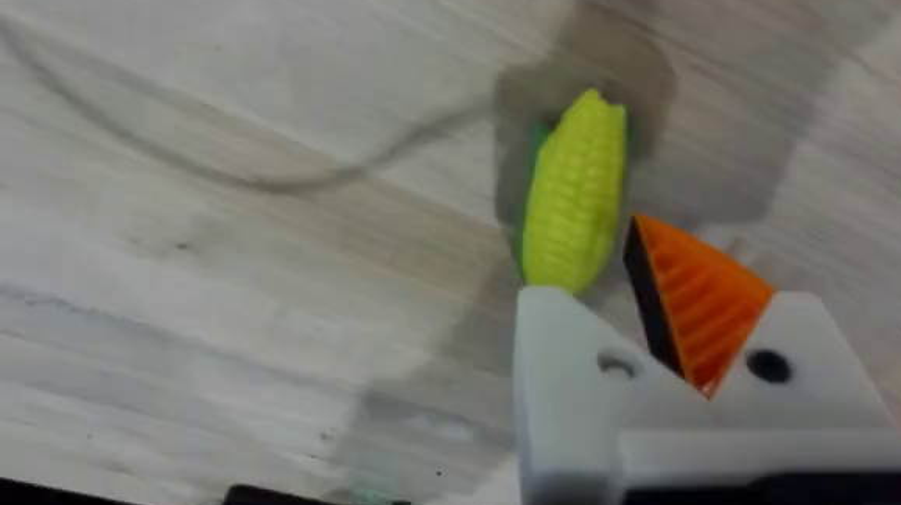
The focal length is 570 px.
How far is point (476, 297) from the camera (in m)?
0.247
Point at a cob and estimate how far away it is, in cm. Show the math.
Pixel: (574, 190)
Opposite edges: (529, 183), (623, 198)
Apparent size = √((623 - 529)² + (198 - 183)²) = 95 px
True size ≈ 3.2 cm
Distance = focal length · true size / apparent size = 570 · 3.2 / 95 = 19.2 cm
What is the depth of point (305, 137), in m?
0.203
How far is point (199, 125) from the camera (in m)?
0.201
